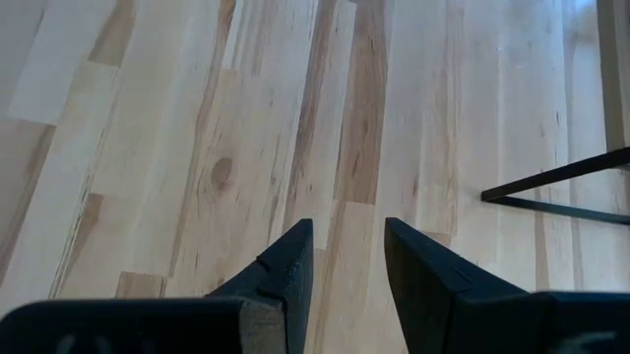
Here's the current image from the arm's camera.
I'd like the distance from the camera to the spot at 160,55. (in centimetres)

32.2

What is the depth value of the spot at 596,234 (centimetres)?

34.9

i need the depth for the spot at 541,18
(in centimetres)

40.2

The spot at 570,202: less than 20cm from camera? (Y/N)

N

What distance separates the spot at 452,128 from the camera (centimetres)?

35.2

Checking: how far is the spot at 366,270 from my camera right now (centimetres)?

30.8

Distance between the spot at 526,232 and the spot at 541,18 please
(in centimetres)

27.7

